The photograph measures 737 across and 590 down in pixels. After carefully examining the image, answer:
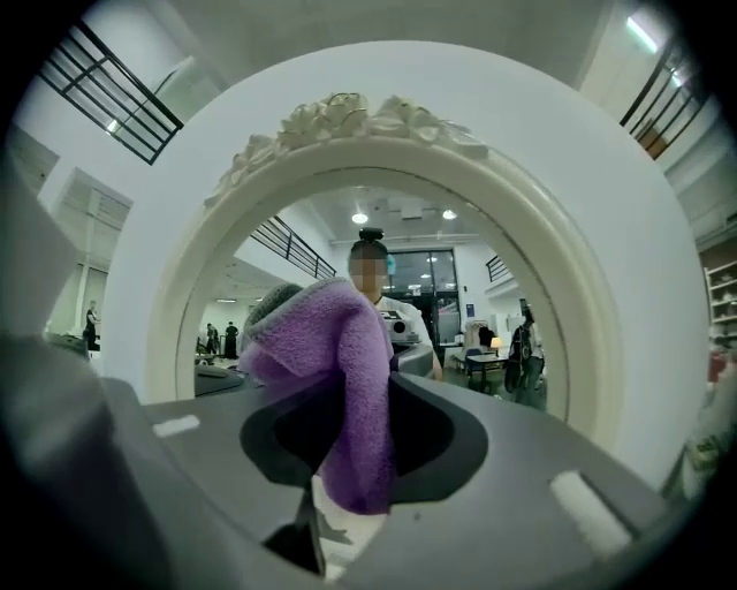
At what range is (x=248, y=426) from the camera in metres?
0.04

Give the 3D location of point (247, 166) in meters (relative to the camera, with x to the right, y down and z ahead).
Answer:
(-0.139, -0.140, 0.150)

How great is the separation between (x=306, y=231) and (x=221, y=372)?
455.5 cm

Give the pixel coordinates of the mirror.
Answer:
[484,289]

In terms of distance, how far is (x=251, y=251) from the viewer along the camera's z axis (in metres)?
2.76

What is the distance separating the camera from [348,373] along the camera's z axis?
3.63 inches

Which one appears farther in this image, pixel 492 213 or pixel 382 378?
pixel 492 213

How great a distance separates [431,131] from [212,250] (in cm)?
27.4

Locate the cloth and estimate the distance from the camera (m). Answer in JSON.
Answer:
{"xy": [336, 365], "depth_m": 0.098}

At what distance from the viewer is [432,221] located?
5.32 meters

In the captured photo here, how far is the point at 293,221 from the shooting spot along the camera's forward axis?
13.076 ft

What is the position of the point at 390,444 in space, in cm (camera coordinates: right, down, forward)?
(1.3, 8.8, 7.9)

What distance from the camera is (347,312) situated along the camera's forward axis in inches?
4.02

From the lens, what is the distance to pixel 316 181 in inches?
7.01

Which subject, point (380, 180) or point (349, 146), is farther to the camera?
point (380, 180)

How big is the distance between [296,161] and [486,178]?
0.18 metres

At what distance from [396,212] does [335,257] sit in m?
2.69

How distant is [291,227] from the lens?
3950mm

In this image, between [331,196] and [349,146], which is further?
[331,196]
